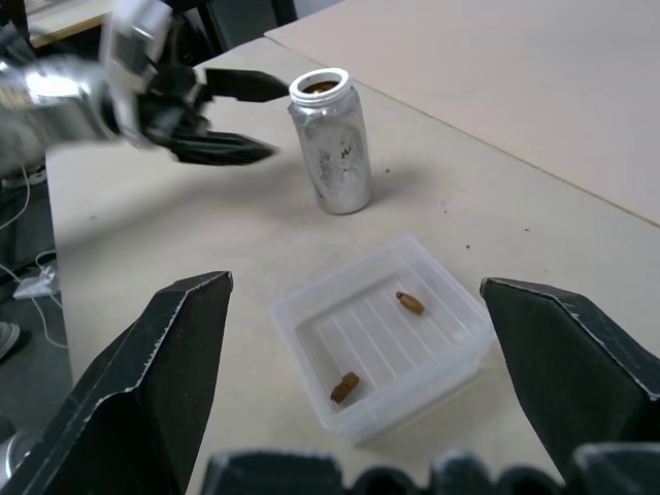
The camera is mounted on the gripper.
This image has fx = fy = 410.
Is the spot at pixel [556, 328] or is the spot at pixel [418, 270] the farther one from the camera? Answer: The spot at pixel [418, 270], I'd say.
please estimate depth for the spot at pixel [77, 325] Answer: Somewhere near 31.5 centimetres.
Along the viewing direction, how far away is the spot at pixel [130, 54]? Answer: Around 27.6 centimetres.
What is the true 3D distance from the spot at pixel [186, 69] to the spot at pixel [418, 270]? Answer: It's about 24.2 centimetres.
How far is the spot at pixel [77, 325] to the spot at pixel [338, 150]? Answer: Somewhere around 24.4 centimetres.
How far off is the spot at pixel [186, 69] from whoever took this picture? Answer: About 32.7 centimetres.
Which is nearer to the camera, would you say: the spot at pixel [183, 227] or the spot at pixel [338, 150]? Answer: The spot at pixel [338, 150] is in front.
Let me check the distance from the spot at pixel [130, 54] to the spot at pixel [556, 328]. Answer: It comes to 30.5 centimetres.
